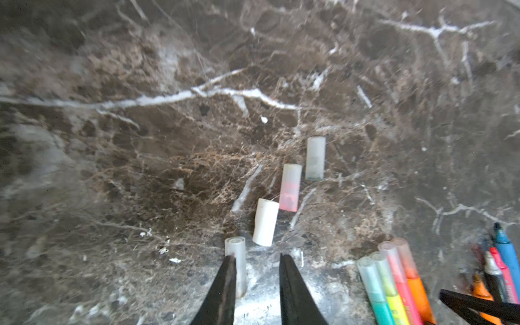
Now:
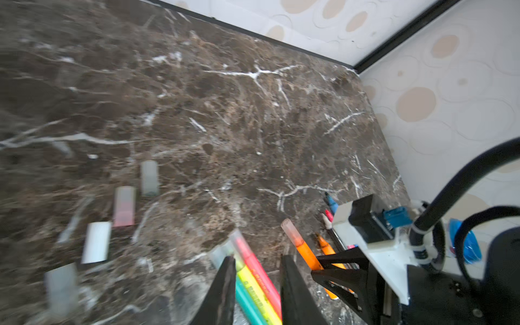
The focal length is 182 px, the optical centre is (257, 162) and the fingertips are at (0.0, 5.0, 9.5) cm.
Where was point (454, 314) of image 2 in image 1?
out of view
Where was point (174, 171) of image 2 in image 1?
[334, 154]
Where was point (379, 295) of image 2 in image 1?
out of view
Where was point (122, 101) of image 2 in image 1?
[294, 53]
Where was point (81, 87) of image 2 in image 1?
[260, 29]
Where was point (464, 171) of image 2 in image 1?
out of view
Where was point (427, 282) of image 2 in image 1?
out of view
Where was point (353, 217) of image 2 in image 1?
out of view
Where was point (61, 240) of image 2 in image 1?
[234, 209]
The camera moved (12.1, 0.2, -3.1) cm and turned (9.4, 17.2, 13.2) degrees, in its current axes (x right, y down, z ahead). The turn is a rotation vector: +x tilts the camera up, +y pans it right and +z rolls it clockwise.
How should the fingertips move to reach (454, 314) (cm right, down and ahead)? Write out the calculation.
Match in image 1: out of view, so can't triangulate
Depth ≈ 15.5 cm
Right of the camera ≈ 16.9 cm
Down from the camera ≈ 12.2 cm
Offset = (right, down, depth) - fingertips = (16.9, 12.2, 15.5) - (0.0, 5.0, 9.5) = (16.9, 7.2, 6.0) cm
Is that point where the fingertips would close? no
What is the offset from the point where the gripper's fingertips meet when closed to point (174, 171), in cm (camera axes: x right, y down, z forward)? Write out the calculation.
Match in image 1: (334, 154)
Lens distortion: small
Corrected for the turn = (334, 154) rotated by (-9.4, -17.2, -13.2) degrees = (275, 173)
Disparity in x = 275 - 174 = 101 px
Pixels from centre = 275 - 257 = 18 px
Depth = (focal length * move right - pixels from centre * move ahead) / disparity = (182 * 12.1 - 18 * (-3.1)) / 101 = (2202.2 - (-55.8)) / 101 = 2258 / 101 = 22.4 cm
Right of the camera = (x - centre x) * depth / focal length = (174 - 257) * 22.4 / 182 = -10.2 cm
Down from the camera = (y - centre y) * depth / focal length = (171 - 162) * 22.4 / 182 = 1.1 cm
Offset = (right, down, depth) - fingertips = (-10.2, 1.1, 22.4) - (0.0, 5.0, 9.5) = (-10.2, -3.9, 12.9) cm
Is that point where the fingertips would close? no
